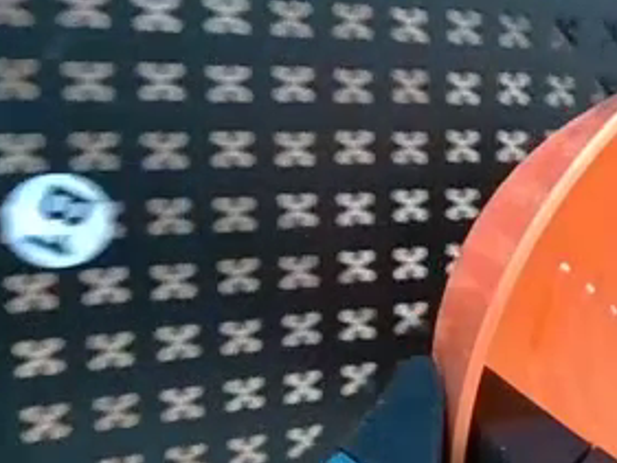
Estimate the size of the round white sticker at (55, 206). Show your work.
True span: about 1.5 cm
Edges: (55, 174), (55, 266)
Apparent span = 266 - 174 = 92 px
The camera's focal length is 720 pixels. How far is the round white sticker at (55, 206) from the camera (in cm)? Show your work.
Distance from the camera = focal length * true span / apparent span = 720 * 1.5 / 92 = 11.7 cm
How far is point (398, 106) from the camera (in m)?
0.14
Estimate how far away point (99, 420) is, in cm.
12.5
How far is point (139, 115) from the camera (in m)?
0.12
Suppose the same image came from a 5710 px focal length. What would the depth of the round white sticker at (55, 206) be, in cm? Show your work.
Distance from the camera = focal length * true span / apparent span = 5710 * 1.5 / 92 = 93.1 cm
